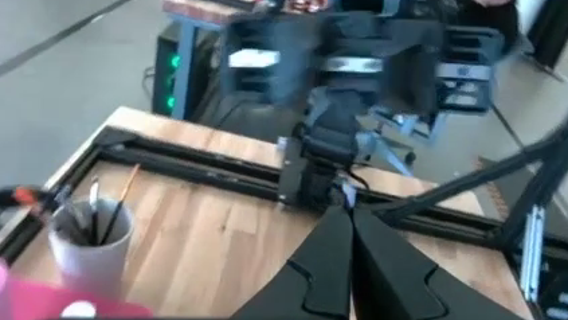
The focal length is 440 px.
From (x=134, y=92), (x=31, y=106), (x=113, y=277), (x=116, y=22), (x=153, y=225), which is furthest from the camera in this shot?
(x=116, y=22)

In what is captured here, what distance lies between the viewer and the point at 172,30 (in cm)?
237.7

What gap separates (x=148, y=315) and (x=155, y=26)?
3.781m

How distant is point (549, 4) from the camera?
16.681ft

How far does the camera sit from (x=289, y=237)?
68.3 cm

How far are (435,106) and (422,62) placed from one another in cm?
3.4

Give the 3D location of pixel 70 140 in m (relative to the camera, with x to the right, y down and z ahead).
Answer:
(-1.054, -0.096, 2.207)

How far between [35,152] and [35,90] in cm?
61.7

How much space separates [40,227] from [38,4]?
367.4 cm

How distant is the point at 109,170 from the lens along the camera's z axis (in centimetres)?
71.8

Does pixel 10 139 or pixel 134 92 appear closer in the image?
pixel 10 139

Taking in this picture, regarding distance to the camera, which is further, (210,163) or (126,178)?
(210,163)

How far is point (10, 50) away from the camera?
2.852 m

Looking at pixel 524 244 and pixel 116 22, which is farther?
pixel 116 22

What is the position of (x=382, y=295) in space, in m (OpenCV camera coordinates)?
(0.017, 0.023, 0.073)

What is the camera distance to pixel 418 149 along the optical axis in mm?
2946

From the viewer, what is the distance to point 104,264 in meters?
0.460

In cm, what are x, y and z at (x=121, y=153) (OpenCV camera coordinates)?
(-27.0, -1.0, 74.0)

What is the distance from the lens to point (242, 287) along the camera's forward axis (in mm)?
584

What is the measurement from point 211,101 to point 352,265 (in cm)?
260.5

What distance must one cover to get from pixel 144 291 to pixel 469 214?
1.973 ft

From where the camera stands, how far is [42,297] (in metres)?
0.436

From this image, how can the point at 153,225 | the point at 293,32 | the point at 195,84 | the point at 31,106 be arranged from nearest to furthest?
the point at 293,32, the point at 153,225, the point at 195,84, the point at 31,106
